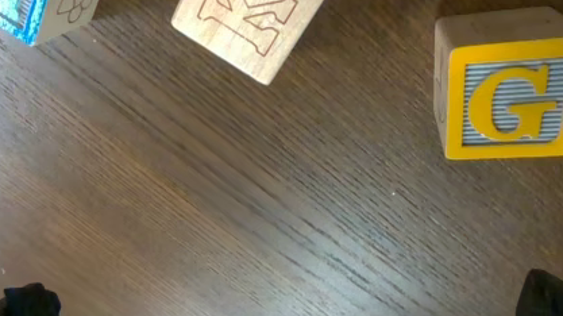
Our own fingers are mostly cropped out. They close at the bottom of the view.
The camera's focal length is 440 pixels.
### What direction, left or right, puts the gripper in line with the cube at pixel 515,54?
I'm going with right.

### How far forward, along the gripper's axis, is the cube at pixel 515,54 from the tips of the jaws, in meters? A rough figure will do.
Estimated 0.03 m.

